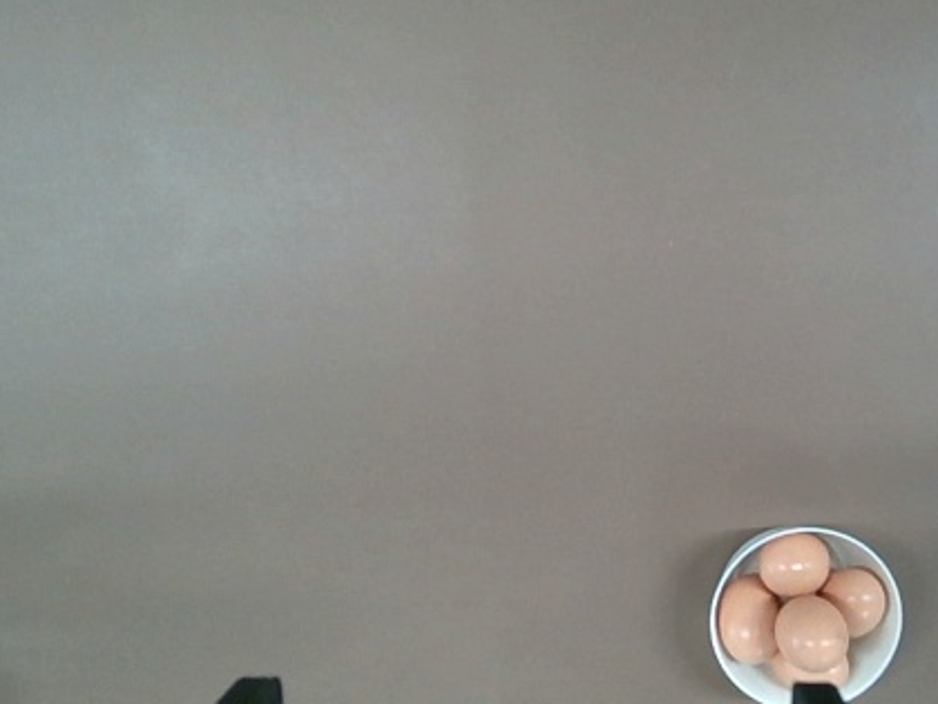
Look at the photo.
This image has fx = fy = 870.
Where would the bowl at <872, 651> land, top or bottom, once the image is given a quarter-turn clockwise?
bottom

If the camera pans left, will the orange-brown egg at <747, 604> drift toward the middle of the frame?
no

